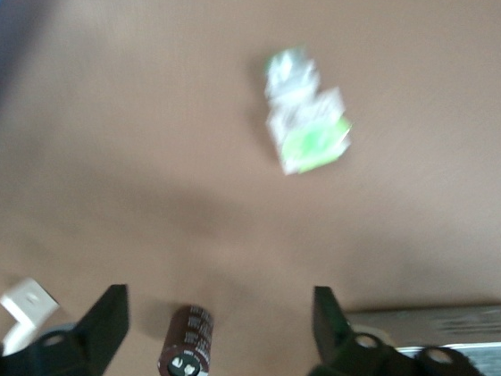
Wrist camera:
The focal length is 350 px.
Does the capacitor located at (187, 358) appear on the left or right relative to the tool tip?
left
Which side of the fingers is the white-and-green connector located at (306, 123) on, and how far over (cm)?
right: 4.5 cm
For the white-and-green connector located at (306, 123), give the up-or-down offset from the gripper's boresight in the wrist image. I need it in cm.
up: 8.9 cm
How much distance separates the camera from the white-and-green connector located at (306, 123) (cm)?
~18.5 cm
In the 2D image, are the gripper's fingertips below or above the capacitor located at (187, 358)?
above
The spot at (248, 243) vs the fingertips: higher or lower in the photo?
higher
